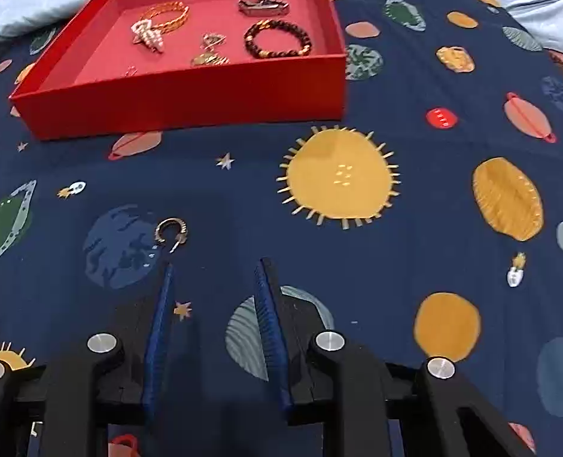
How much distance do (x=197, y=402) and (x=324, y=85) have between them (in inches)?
7.21

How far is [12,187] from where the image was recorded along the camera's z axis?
22.5 centimetres

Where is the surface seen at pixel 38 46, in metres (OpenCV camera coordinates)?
(-0.307, -0.232, 0.359)

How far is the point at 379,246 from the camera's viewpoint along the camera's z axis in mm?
188

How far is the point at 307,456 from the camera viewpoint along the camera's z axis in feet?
0.452

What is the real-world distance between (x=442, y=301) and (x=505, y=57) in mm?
249

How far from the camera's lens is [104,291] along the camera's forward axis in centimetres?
18.3

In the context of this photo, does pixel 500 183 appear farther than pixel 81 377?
Yes

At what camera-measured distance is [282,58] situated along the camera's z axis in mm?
192

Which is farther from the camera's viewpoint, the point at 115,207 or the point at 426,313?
the point at 115,207

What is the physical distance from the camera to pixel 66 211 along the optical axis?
0.690 feet

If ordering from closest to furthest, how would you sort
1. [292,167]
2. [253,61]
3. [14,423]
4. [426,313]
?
[14,423]
[426,313]
[253,61]
[292,167]

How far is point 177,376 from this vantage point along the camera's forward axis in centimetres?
15.9

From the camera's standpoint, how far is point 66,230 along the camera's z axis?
203 mm

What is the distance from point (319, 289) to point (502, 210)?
0.392 ft

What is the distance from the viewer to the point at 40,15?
0.349 m

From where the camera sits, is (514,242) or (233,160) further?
(233,160)

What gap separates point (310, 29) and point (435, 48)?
0.115 meters

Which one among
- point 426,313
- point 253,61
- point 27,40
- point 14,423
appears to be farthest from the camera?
point 27,40

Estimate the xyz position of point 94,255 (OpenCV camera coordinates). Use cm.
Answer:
(-10.6, 1.8, 19.4)

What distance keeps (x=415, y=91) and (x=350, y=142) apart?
76 millimetres

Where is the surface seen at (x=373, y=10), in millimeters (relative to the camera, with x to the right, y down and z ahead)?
(101, -209, 315)

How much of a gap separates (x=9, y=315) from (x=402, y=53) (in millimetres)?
344
